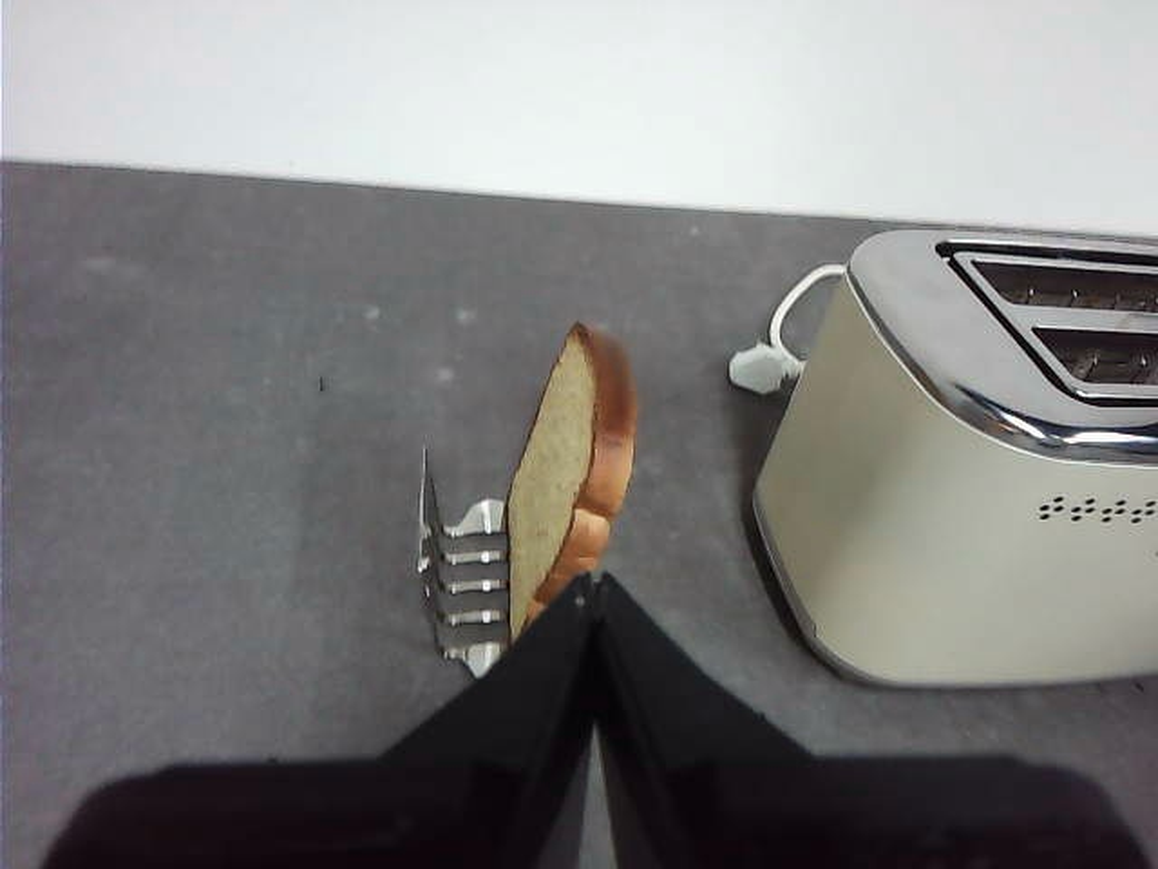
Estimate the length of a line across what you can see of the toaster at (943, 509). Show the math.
True size ≈ 21.4 cm
Endpoints: (943, 232), (943, 685)
Size in the image = 685 - 232 = 453 px
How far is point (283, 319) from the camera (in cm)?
55.7
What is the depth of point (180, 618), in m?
0.38
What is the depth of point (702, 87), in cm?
70.2
